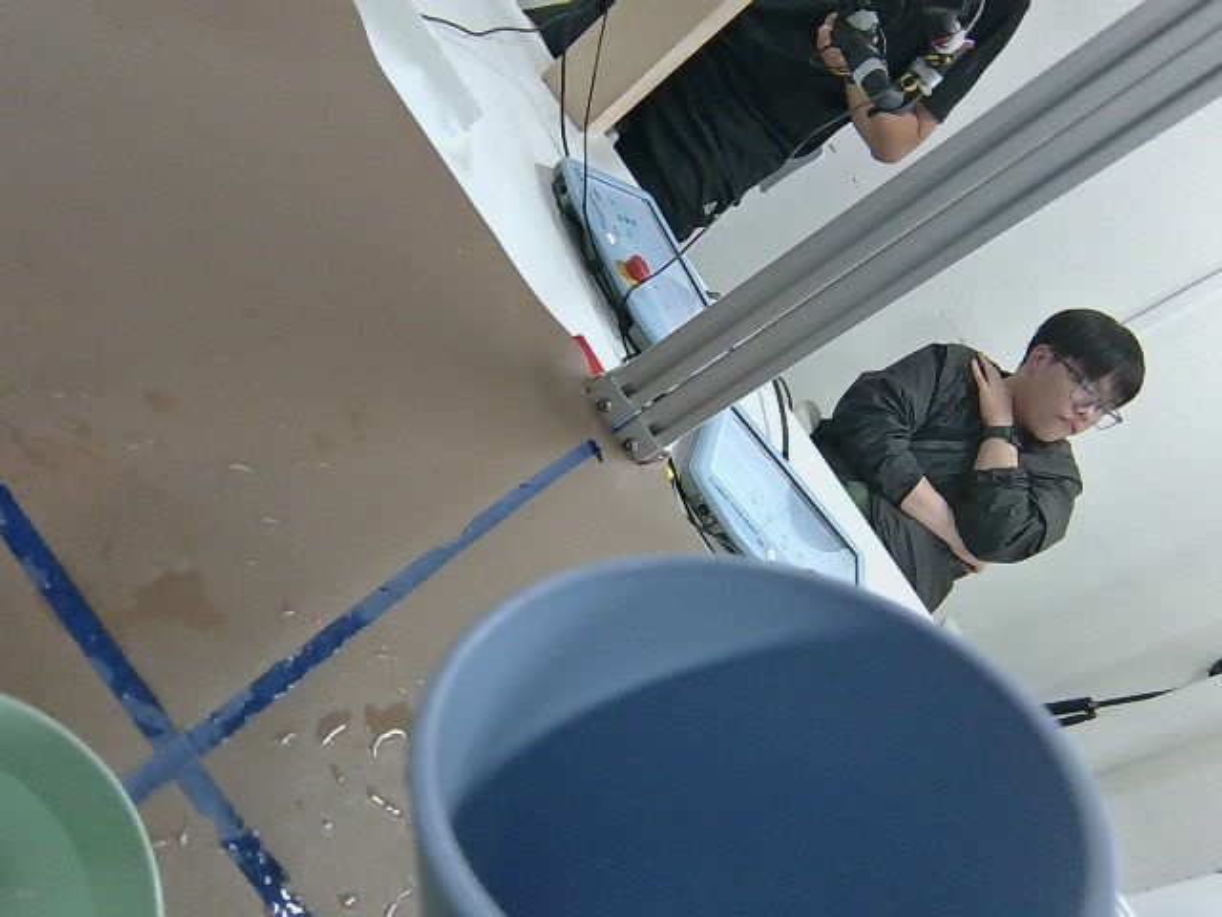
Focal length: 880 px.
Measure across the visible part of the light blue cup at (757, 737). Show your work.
Actual span ≈ 8.4 cm
Endpoints: (415, 737), (1060, 737)
Span in pixels = 1060 - 415 = 645 px
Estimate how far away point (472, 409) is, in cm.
50.1
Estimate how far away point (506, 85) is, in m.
1.064
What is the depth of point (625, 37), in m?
1.134
